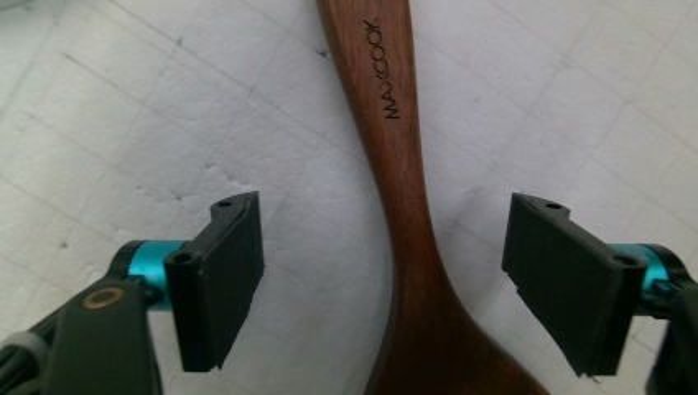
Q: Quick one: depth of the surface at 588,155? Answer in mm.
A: It's roughly 109 mm from the lens.
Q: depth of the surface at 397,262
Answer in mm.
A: About 86 mm.
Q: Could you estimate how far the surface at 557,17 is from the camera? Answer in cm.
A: The camera is 10.4 cm from the surface at 557,17.
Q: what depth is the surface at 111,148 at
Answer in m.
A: I'd say 0.101 m.
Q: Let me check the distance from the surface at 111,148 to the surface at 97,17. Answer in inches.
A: My estimate is 1.4 in.
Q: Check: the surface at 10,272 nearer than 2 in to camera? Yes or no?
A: no
